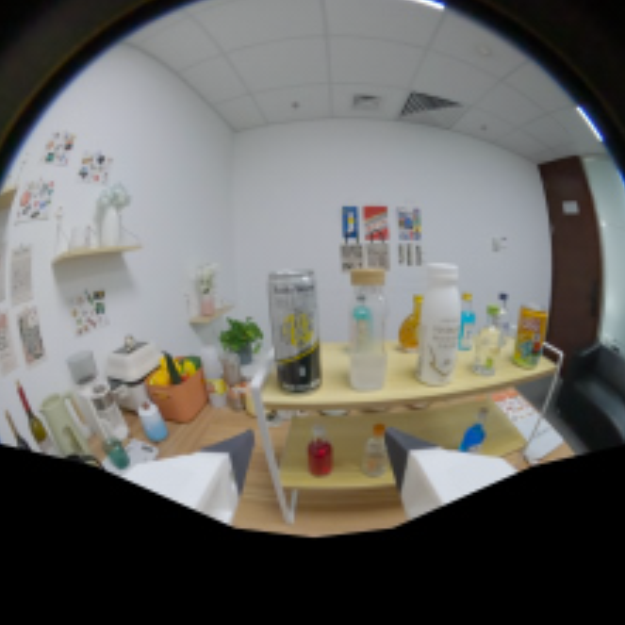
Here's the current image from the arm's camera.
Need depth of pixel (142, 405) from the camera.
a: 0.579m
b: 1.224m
a

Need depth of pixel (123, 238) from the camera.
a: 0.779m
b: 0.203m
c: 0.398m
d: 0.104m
a

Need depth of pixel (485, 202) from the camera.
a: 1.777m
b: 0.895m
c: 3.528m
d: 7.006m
a

